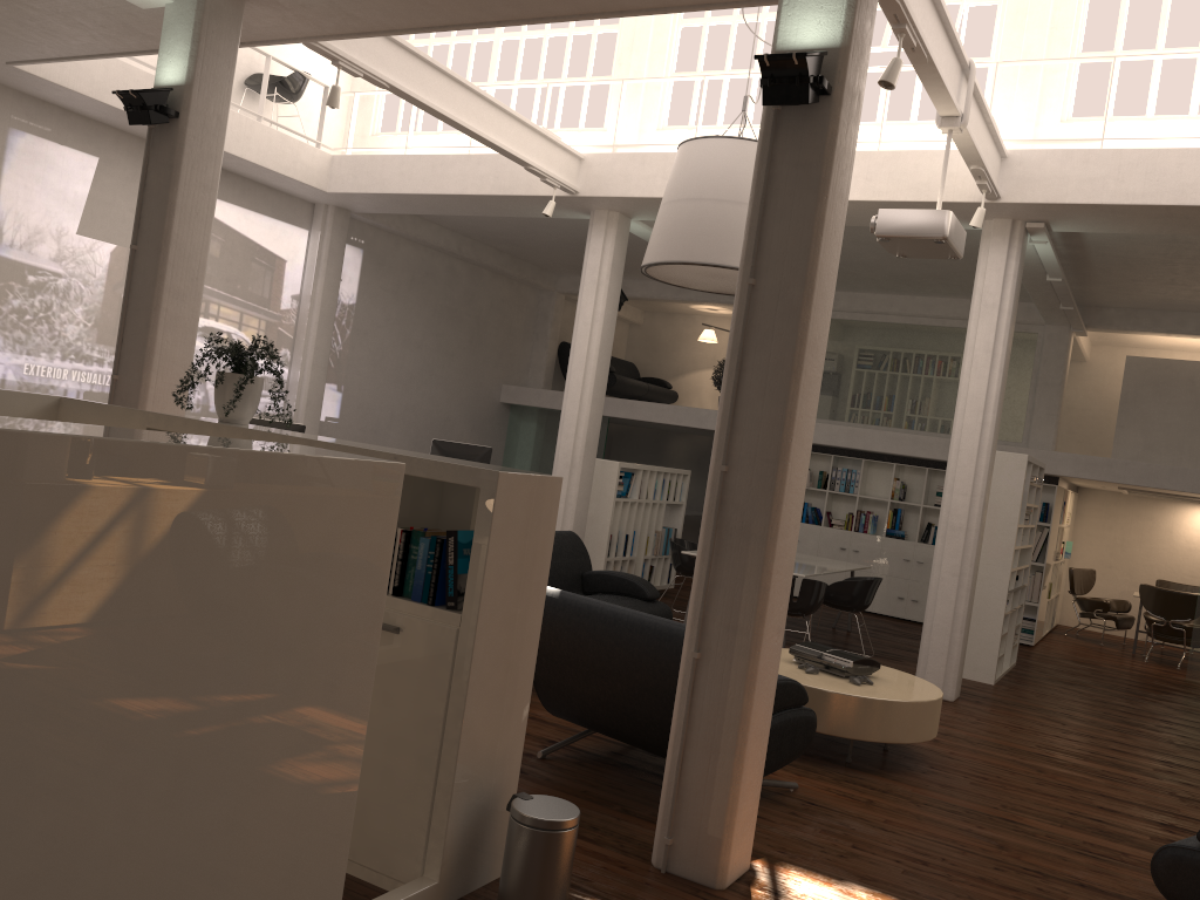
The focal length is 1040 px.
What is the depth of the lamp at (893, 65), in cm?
662.0
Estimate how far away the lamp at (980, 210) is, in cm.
973.1
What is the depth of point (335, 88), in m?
8.855
